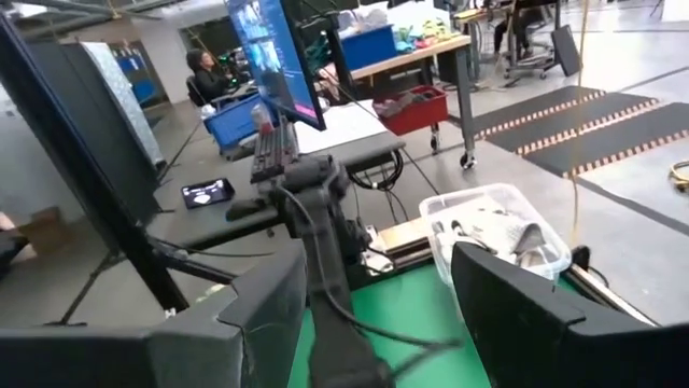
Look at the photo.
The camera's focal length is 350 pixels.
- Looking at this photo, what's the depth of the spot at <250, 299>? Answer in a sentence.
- The z-distance from the camera to the spot at <250, 299> is 0.067 metres.
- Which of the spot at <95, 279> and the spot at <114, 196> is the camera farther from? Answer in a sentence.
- When the spot at <95, 279> and the spot at <114, 196> are compared by camera distance, the farther is the spot at <95, 279>.
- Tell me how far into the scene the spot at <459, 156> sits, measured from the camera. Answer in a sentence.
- From the lens, the spot at <459, 156> is about 3.151 metres away.
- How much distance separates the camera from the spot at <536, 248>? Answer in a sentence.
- The camera is separated from the spot at <536, 248> by 0.550 metres.
